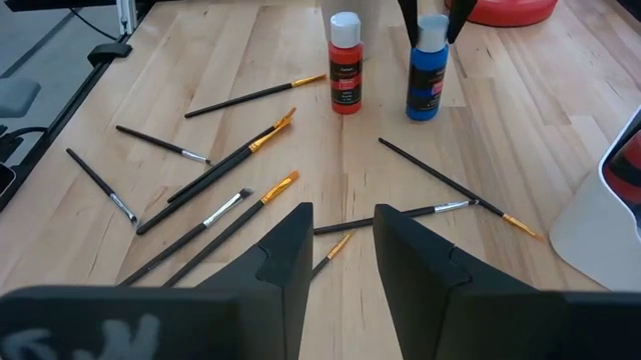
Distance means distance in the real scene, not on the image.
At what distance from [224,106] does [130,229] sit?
0.559 ft

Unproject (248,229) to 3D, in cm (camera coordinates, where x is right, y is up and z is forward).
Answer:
(-5.9, -4.1, 28.0)

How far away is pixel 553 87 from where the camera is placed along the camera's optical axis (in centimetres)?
35.9

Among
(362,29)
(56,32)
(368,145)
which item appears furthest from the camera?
(56,32)

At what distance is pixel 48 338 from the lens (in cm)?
3.4

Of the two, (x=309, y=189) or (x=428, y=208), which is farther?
(x=309, y=189)

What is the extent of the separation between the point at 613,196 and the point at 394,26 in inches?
14.38

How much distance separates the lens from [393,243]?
86mm

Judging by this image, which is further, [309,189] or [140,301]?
[309,189]

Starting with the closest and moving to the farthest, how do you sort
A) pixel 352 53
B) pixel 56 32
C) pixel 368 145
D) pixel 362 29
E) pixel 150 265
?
pixel 150 265, pixel 352 53, pixel 368 145, pixel 362 29, pixel 56 32

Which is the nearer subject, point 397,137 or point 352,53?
point 352,53

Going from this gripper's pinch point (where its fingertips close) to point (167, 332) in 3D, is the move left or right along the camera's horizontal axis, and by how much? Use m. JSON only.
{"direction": "left", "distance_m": 0.026}

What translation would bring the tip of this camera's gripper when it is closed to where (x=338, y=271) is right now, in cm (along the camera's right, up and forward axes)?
(0.5, -5.1, 14.3)

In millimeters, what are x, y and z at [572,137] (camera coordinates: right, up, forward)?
(248, 43, 313)

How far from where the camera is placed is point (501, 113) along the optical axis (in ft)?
1.118

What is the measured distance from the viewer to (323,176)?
12.15 inches

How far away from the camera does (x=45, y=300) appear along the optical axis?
0.033 m

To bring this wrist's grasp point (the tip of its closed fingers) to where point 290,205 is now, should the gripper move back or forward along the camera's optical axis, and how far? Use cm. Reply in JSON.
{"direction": "forward", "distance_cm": 18.3}

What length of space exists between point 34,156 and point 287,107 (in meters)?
0.282

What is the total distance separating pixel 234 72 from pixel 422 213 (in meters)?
0.299

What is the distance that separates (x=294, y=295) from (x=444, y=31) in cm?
27.3

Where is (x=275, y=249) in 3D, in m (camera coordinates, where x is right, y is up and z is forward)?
(-0.009, -0.015, 0.072)

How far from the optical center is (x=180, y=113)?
1.252 feet

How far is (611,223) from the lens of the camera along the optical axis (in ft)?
0.638

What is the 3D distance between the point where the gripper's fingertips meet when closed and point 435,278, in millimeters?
46

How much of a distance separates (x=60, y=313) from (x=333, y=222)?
0.249 metres

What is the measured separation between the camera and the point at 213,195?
0.306m
